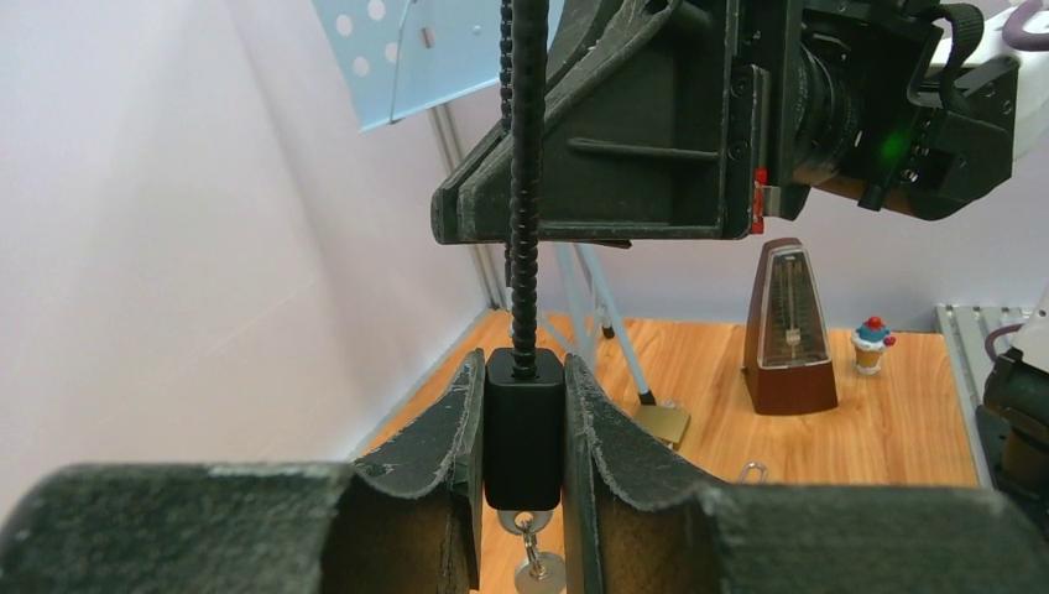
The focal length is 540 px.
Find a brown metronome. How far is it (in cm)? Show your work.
Location: (788, 368)
Edges: (766, 243), (796, 413)
Size in pixels = √((796 - 766)² + (413 - 243)²) = 173 px
Actual size ≈ 20.8 cm
Distance from the camera = focal length × actual size / size in pixels = 540 × 20.8 / 173 = 64.9 cm
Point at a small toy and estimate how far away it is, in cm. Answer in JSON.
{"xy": [872, 337], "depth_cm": 63.4}
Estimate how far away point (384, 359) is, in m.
0.839
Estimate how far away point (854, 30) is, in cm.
21.3
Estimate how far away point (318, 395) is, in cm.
73.1
